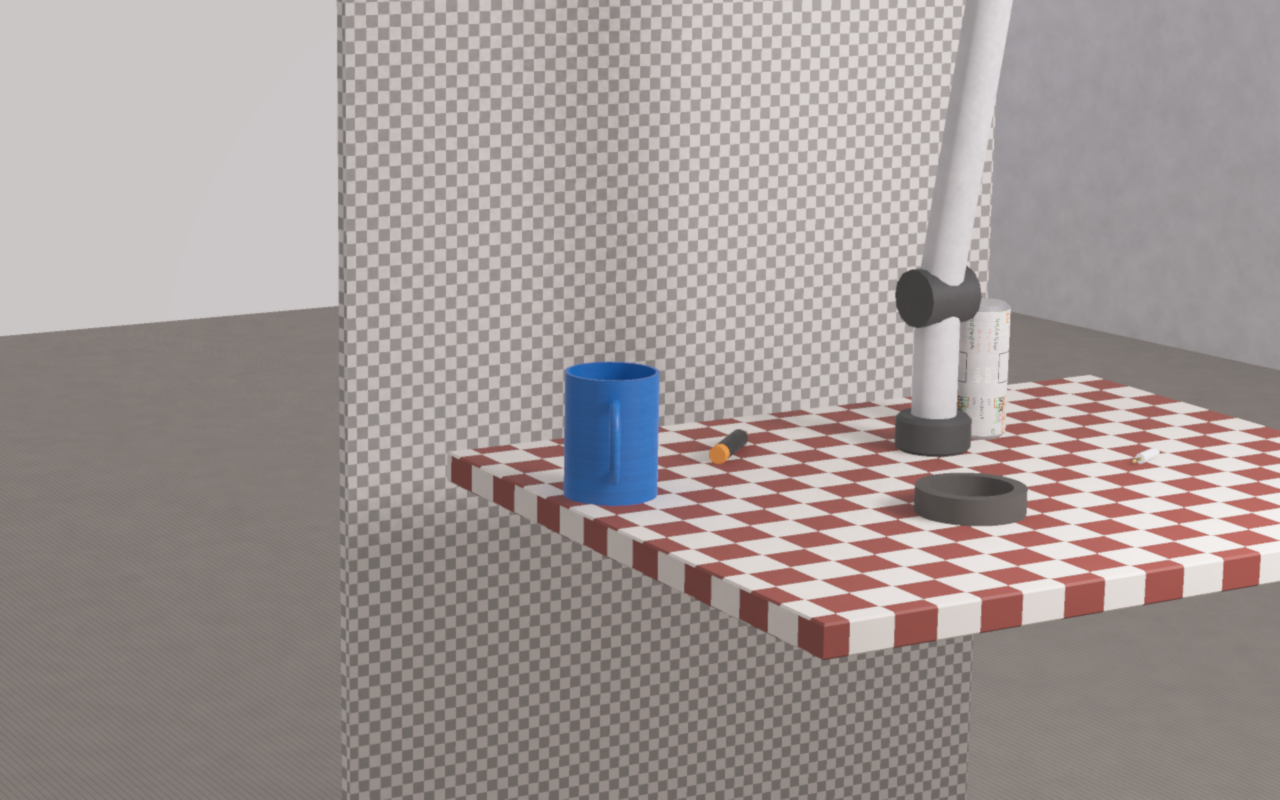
- I need to know if the can at (984, 369) is closer than 120 centimetres to the camera.
- no
- I need to know if point (560, 392) is closer than 510 centimetres to the camera.
- yes
- I need to know if point (583, 437) is closer than 100 centimetres to the camera.
- no
- I need to know if the mug at (611, 433) is closer than 400 centimetres to the camera.
- yes
- I need to know if the marker at (728, 446) is closer than 200 centimetres to the camera.
- no
